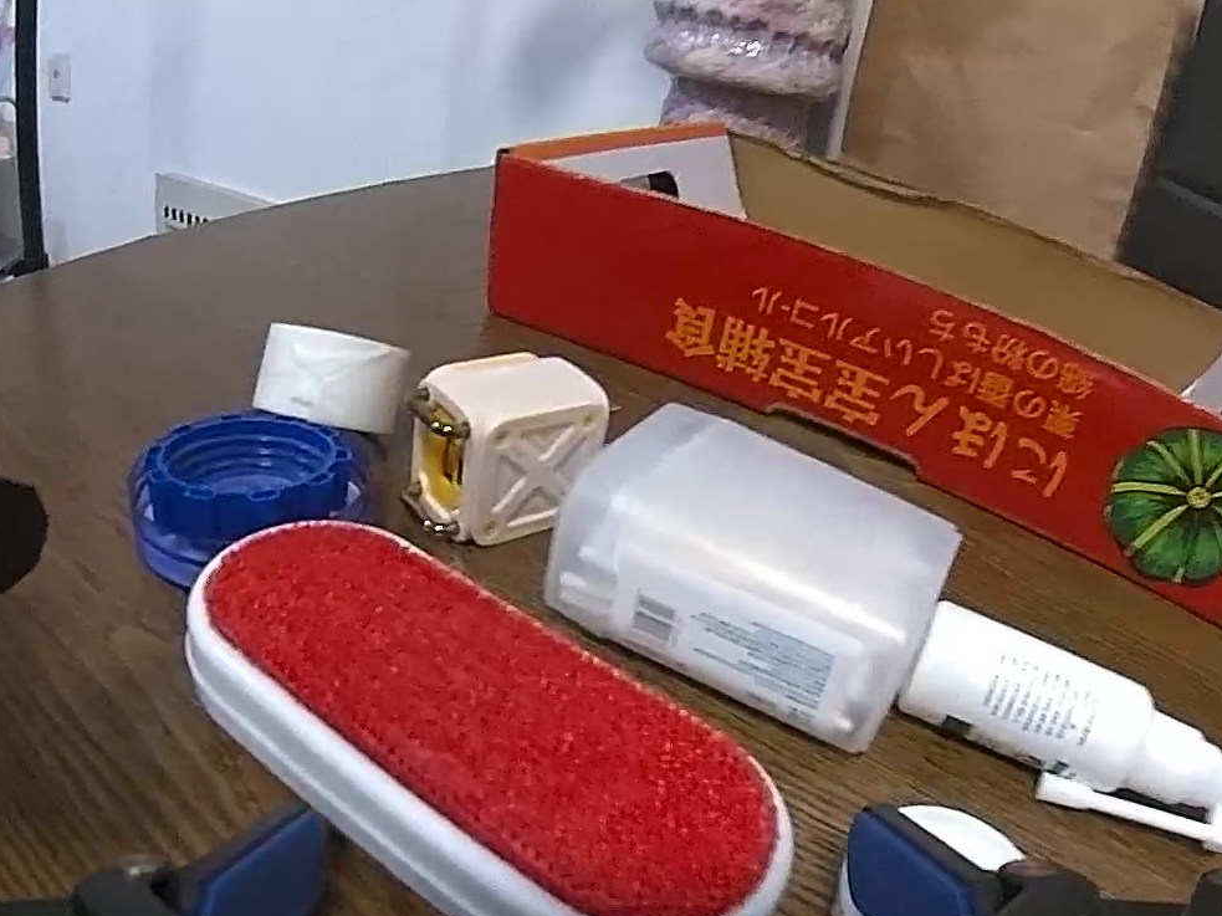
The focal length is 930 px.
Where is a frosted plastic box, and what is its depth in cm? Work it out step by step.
Location: (710, 548)
Edge pixels: (575, 486), (920, 646)
Span in the image = sqrt((920 - 575)^2 + (646 - 486)^2) = 380 px
Actual span ≈ 8.2 cm
Depth = focal length * actual span / span in the image = 930 * 8.2 / 380 = 20.1 cm
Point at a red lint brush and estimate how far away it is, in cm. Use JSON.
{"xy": [551, 801], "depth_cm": 14.5}
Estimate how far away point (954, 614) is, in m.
0.20
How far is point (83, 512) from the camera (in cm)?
23.4
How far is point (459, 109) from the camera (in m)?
0.79
